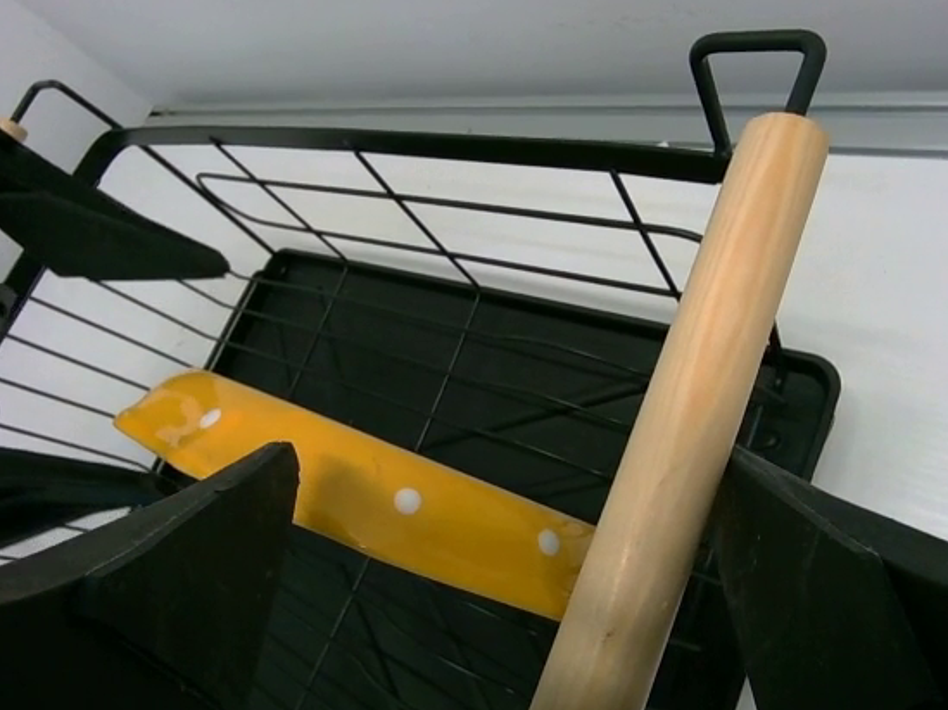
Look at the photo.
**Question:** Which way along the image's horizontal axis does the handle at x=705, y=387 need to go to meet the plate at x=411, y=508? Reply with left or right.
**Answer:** left

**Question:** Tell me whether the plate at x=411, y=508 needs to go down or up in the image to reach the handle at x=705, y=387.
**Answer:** up

